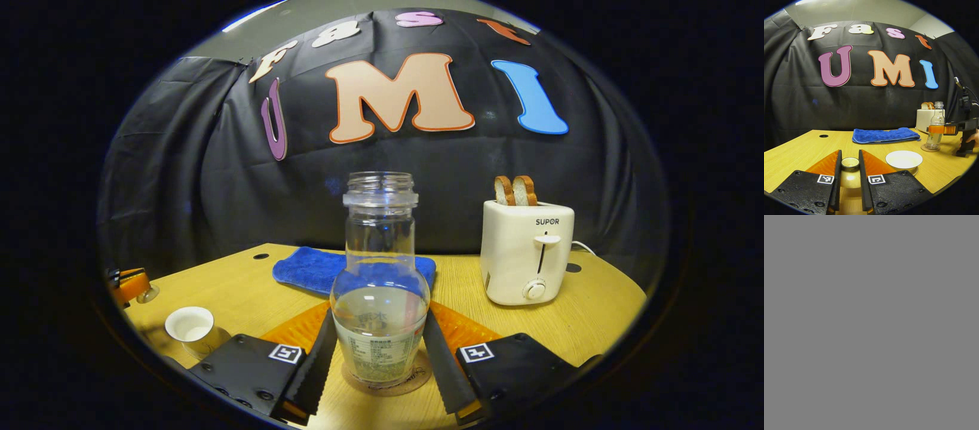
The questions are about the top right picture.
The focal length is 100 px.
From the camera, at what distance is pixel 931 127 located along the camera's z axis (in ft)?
0.936

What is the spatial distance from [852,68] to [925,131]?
642mm

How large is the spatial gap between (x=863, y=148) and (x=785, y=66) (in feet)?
2.287

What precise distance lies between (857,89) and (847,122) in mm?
244

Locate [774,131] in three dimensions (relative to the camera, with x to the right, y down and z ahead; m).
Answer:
(-0.543, 0.161, 0.318)

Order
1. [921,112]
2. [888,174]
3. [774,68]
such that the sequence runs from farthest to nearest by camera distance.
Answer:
[921,112] > [774,68] > [888,174]

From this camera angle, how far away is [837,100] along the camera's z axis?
22.63 inches

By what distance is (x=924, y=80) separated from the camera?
25.61 inches

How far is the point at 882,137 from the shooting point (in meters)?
0.389

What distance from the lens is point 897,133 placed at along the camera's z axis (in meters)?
0.451

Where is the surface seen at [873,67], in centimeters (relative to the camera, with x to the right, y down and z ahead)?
(2.3, -30.3, 58.6)

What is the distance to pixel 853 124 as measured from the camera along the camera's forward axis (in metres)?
0.595

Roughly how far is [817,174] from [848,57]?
596 mm

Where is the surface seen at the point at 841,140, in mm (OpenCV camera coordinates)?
(-132, 177, 399)

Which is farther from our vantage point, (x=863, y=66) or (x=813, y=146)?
(x=863, y=66)

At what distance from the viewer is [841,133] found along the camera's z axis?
538 mm

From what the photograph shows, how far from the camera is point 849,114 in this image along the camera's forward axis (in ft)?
1.929

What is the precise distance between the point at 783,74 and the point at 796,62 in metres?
0.147

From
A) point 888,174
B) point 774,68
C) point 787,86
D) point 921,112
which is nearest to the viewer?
point 888,174

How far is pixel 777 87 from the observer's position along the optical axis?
1.095 ft

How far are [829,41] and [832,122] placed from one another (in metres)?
0.737

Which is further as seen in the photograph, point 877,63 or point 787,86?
point 877,63

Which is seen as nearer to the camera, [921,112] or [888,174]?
[888,174]
